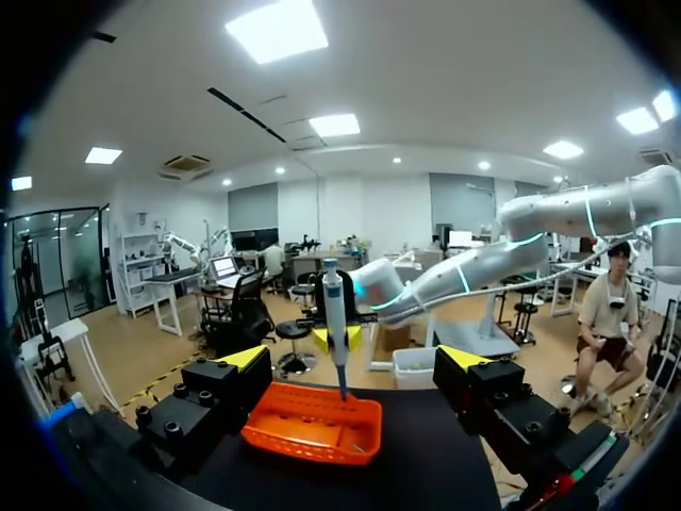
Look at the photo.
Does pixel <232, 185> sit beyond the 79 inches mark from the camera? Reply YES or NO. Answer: YES
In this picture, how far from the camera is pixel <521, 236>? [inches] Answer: 16 inches
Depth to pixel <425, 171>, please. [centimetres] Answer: 466 centimetres
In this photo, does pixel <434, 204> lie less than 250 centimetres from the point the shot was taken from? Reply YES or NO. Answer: NO
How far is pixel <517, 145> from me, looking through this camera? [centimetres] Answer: 254 centimetres
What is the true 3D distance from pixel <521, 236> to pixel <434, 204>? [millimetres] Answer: 4895 millimetres
